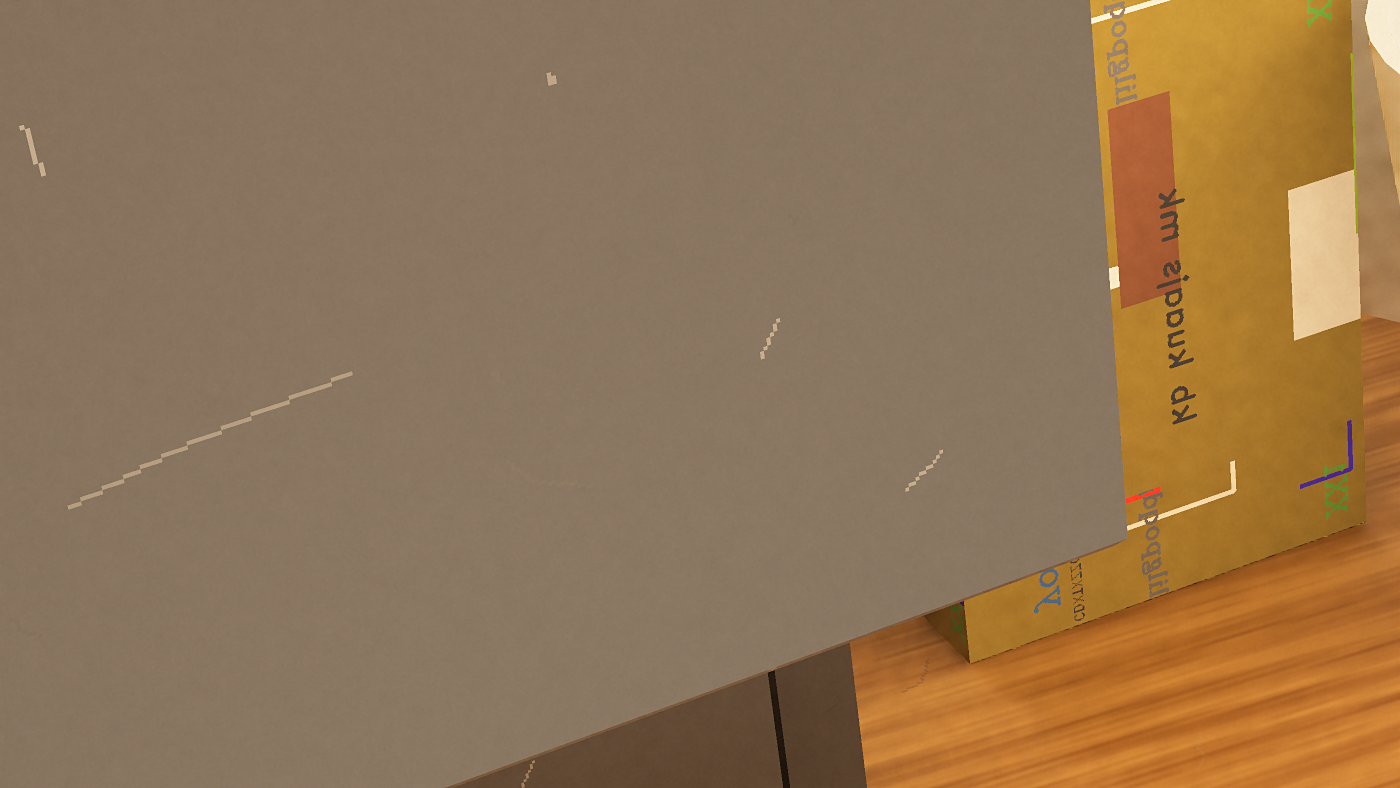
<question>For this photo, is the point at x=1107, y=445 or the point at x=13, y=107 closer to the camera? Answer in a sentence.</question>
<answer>Comparing how far the point at x=1107, y=445 and the point at x=13, y=107 are from the camera, the nearer is the point at x=13, y=107.</answer>
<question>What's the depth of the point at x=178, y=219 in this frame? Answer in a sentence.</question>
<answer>The estimated depth of the point at x=178, y=219 from the camera is 10.3 inches.</answer>
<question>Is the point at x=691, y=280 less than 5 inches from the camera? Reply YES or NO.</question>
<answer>NO</answer>
